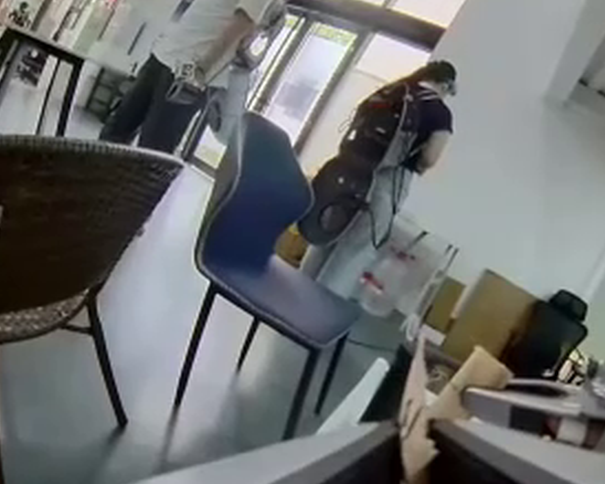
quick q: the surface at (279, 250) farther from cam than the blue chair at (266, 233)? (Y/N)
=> Y
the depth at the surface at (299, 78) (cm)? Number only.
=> 377.8
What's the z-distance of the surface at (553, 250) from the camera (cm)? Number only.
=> 229.4
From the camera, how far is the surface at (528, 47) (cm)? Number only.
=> 236.1
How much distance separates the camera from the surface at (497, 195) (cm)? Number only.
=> 252.7
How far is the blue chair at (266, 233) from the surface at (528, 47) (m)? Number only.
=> 3.069
